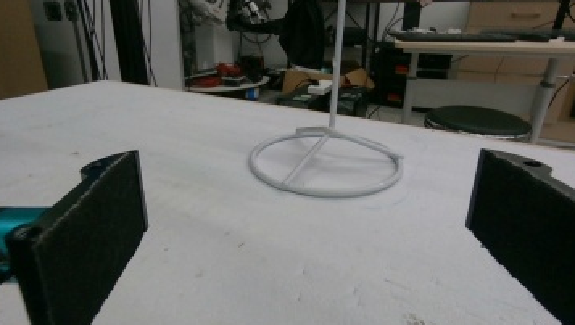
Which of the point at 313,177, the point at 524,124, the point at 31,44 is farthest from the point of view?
the point at 31,44

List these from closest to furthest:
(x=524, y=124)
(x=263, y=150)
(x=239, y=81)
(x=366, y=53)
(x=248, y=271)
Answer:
(x=248, y=271)
(x=263, y=150)
(x=524, y=124)
(x=239, y=81)
(x=366, y=53)

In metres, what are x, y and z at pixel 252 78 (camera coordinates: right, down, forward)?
(-0.258, -0.612, 2.504)

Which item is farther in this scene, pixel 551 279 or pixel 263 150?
pixel 263 150

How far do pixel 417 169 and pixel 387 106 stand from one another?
7.612 ft

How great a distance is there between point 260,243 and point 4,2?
1.804m

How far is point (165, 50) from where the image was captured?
2016mm

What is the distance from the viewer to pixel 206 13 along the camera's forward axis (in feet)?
7.852

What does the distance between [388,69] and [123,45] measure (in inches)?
75.65

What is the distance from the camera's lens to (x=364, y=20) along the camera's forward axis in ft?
9.683

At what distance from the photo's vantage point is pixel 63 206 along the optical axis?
2.44 inches

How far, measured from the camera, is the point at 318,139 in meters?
0.381

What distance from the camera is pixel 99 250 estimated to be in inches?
2.79

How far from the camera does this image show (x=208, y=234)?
22.0cm

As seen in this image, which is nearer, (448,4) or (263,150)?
(263,150)

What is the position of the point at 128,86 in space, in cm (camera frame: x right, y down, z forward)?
(-29.0, -13.9, 61.6)

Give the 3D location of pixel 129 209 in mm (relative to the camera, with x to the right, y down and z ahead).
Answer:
(-39, 12, 84)

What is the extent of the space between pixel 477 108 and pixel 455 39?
281 mm

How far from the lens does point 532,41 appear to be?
1377mm

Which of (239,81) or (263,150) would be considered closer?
(263,150)

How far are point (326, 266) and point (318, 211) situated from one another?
56 millimetres

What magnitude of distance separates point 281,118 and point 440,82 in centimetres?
153.5

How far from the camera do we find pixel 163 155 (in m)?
0.333
